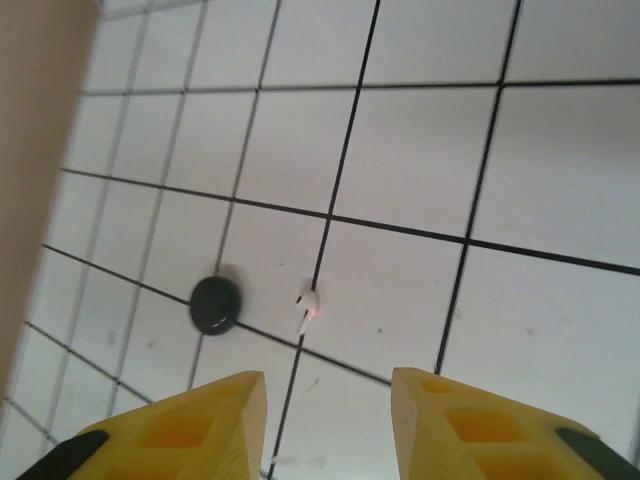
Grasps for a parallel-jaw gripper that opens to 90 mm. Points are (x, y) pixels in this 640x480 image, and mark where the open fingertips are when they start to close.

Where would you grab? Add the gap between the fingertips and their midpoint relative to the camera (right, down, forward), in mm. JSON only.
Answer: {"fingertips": [[219, 348], [221, 264]], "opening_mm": 70, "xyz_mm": [-84, 52, 332]}

